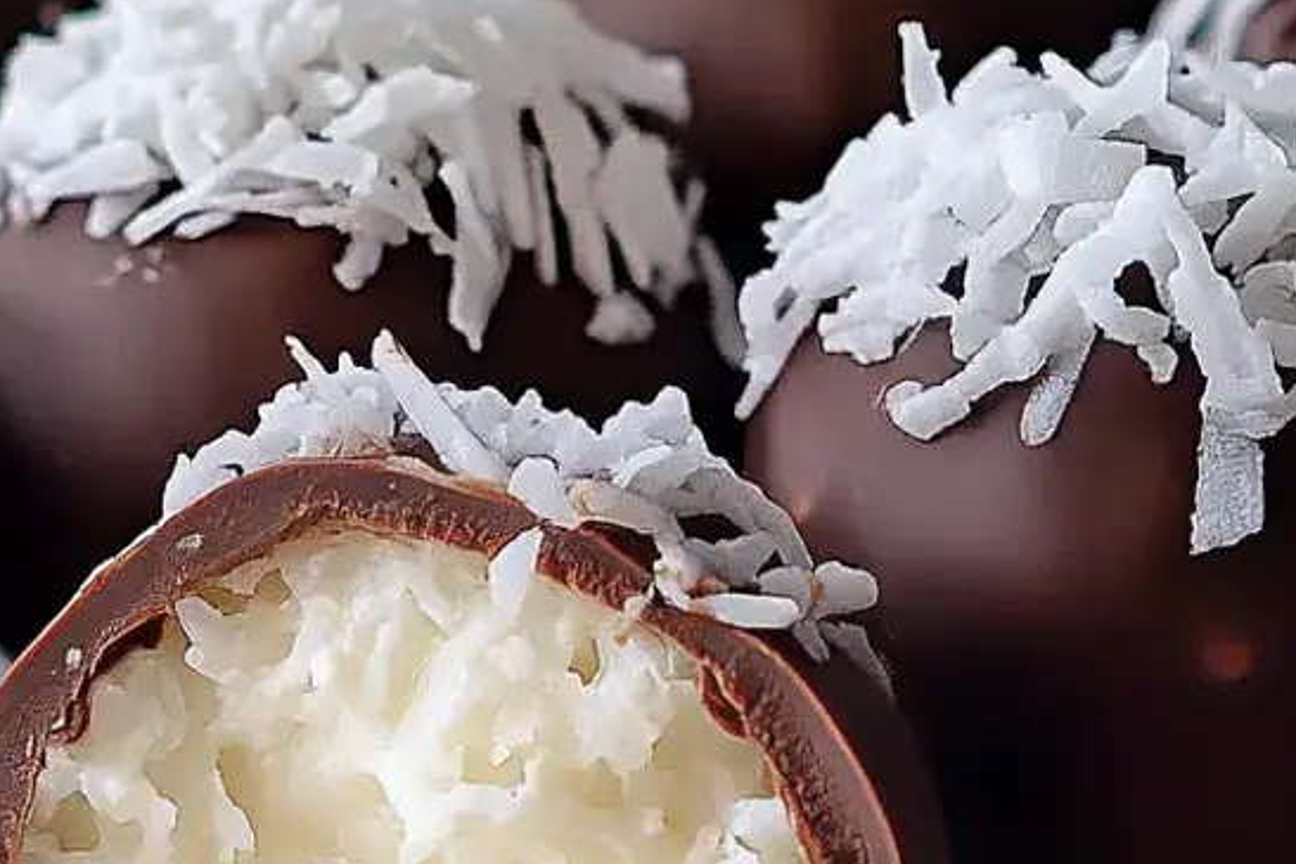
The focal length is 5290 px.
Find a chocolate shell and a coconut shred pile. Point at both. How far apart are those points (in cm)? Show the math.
Chocolate shell: at (745, 697), depth: about 18.2 cm
Coconut shred pile: at (351, 117), depth: about 21.1 cm
Gap across the image: about 2.5 cm
Depth gap = 21.1 - 18.2 = 2.9 cm
Straight-line distance = sqrt(gap across the image^2 + depth gap^2) = sqrt(2.5^2 + 2.9^2) = 3.8 cm
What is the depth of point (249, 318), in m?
0.210
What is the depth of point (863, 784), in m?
0.182
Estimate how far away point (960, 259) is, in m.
0.200
